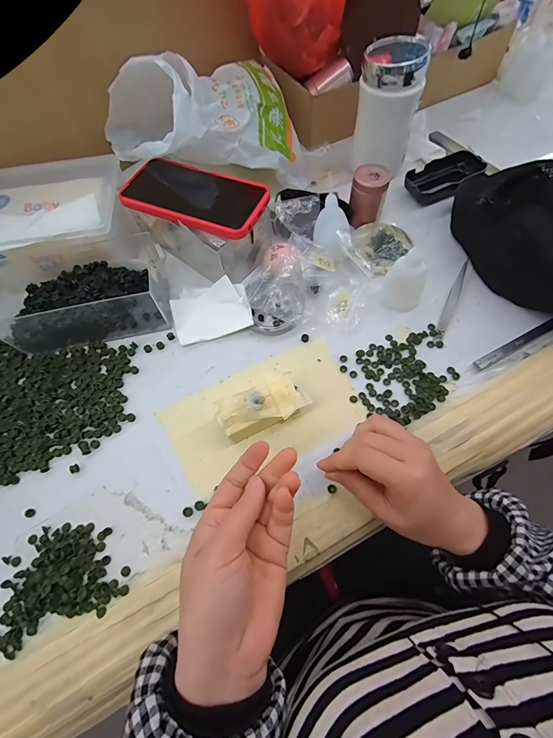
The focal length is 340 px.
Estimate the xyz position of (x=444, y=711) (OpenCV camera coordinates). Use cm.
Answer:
(8.4, 17.3, 17.2)

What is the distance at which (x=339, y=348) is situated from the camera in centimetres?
38.5

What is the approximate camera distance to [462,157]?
0.487 m

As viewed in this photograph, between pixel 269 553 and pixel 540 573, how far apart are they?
21.3 centimetres

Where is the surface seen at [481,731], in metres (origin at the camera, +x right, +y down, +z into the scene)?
(0.097, 0.172, 0.162)

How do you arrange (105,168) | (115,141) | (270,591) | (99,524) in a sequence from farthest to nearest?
1. (115,141)
2. (105,168)
3. (99,524)
4. (270,591)

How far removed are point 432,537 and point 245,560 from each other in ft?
0.522

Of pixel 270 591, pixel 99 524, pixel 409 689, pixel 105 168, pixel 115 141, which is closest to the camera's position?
pixel 409 689

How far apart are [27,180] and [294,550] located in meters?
0.521

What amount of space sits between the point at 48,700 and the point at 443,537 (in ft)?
1.088

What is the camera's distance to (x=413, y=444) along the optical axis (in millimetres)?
281

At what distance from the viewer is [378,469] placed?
0.263 meters

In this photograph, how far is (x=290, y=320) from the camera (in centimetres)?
40.4

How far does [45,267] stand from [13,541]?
0.993 ft

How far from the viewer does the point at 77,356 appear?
395 mm

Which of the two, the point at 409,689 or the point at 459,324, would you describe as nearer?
the point at 409,689

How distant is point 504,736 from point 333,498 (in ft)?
0.580

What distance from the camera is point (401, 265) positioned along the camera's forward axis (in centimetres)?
36.2

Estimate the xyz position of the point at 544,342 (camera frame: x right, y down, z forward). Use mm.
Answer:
(293, -29, 372)

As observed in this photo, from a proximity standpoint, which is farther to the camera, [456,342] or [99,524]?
[456,342]

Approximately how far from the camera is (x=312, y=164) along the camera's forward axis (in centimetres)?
52.6

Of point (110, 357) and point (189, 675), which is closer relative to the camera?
point (189, 675)

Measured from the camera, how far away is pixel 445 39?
497mm
